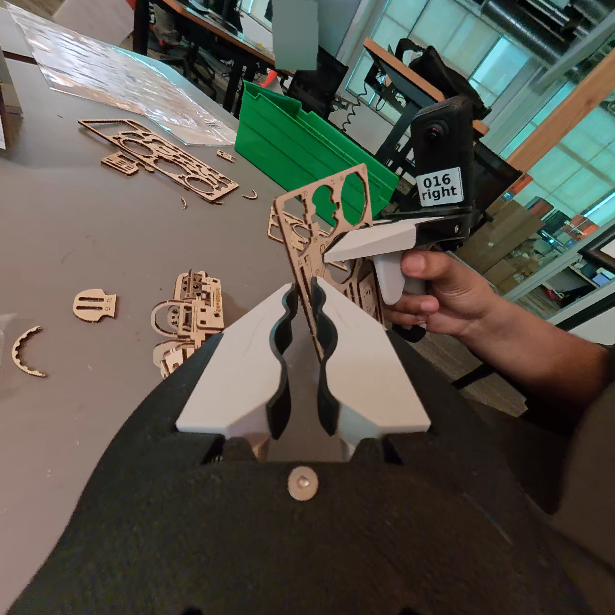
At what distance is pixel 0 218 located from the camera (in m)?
0.182

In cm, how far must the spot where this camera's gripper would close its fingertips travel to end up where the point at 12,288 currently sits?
18.1

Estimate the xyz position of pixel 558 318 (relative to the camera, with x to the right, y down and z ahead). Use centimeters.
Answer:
(236.0, 10.4, 242.3)

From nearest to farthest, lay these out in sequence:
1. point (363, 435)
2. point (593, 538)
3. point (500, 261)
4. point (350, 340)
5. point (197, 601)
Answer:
1. point (197, 601)
2. point (363, 435)
3. point (350, 340)
4. point (593, 538)
5. point (500, 261)

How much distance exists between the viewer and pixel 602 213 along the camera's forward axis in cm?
441.0

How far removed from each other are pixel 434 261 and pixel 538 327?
15.2 cm

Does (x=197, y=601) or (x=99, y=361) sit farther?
(x=99, y=361)

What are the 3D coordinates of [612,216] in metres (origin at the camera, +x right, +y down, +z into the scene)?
(5.037, -1.510, 4.260)

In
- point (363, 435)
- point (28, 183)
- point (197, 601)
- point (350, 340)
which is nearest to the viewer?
point (197, 601)

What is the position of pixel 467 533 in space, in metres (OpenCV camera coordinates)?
(0.027, 0.039, 0.044)

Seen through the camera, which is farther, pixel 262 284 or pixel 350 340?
pixel 262 284

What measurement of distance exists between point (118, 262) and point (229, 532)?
226 millimetres

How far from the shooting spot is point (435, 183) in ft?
0.777

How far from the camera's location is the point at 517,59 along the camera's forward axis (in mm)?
4646

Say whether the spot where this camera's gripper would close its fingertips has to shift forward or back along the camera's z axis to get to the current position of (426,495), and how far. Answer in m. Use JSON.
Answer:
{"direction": "back", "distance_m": 0.104}

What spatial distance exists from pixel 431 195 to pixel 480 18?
24.214 feet

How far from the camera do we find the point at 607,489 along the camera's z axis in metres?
0.152

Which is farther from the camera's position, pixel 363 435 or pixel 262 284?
pixel 262 284

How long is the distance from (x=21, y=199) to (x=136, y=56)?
58.2cm

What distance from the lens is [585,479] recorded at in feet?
0.530

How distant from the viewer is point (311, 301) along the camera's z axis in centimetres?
14.2

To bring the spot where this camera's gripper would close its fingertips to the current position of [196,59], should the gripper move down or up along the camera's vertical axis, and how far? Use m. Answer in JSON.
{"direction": "up", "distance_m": 3.031}

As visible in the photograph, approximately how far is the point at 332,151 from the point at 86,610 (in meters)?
0.469

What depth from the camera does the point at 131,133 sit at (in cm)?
33.6

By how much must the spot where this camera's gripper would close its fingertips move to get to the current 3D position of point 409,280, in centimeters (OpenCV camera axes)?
(8.8, -0.9, 7.1)

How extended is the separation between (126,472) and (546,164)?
710.7 cm

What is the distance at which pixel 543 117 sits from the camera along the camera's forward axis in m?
4.304
